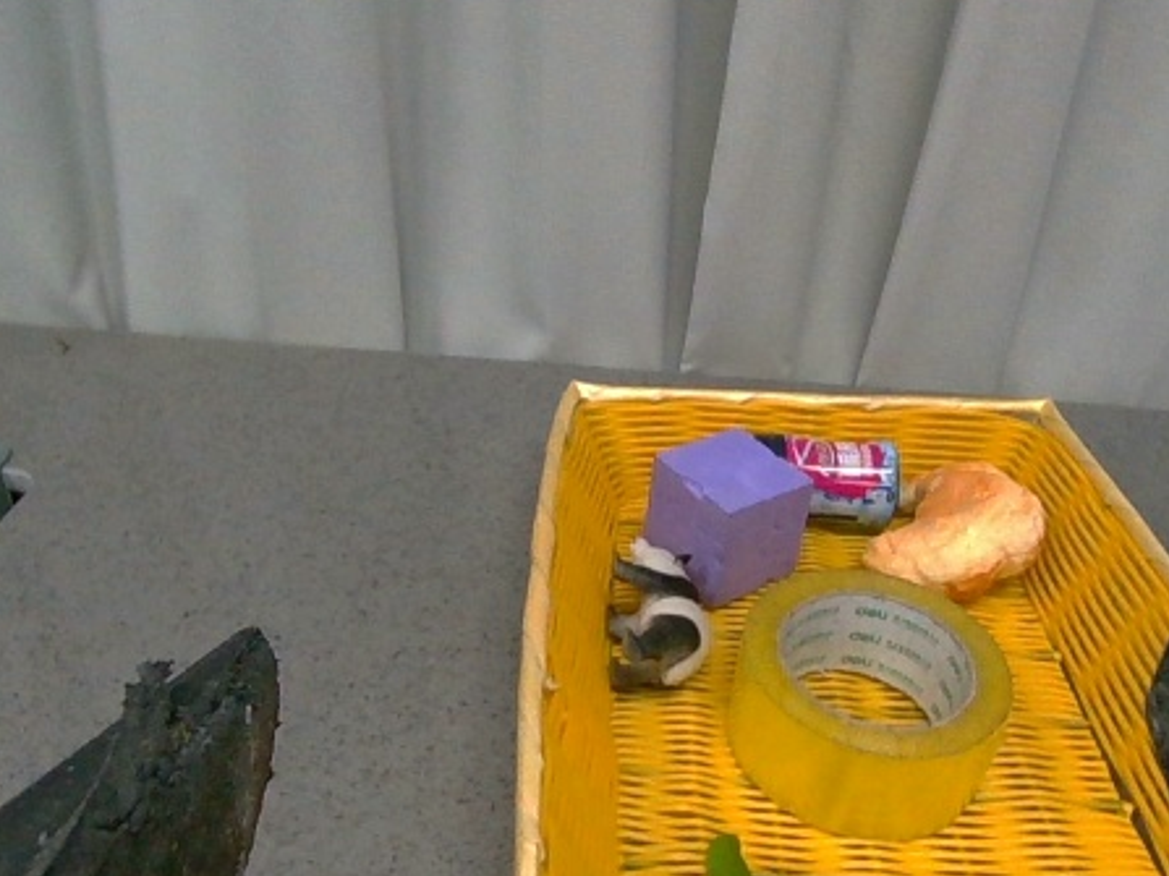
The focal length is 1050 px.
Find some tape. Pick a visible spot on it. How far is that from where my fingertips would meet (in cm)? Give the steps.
Where the fingertips would meet: at (713, 668), depth ~ 10.2 cm
Tape: at (861, 777), depth ~ 39.6 cm
Forward = object depth - fingertip depth = 39.6 - 10.2 = 29.4 cm
Right of the fingertips ~ 8.6 cm
Down from the fingertips ~ 9.5 cm
Distance = sqrt(forward**2 + right**2 + down**2) = sqrt(29.4**2 + 8.6**2 + 9.5**2) = 32.1 cm
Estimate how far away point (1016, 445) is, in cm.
60.8
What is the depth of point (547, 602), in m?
0.434
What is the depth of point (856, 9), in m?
0.620
